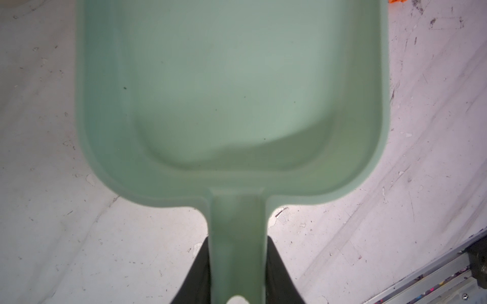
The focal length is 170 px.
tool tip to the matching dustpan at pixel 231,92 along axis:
3.9 centimetres
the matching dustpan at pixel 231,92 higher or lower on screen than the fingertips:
higher
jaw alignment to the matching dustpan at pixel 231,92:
left 0.3 centimetres, up 7.2 centimetres
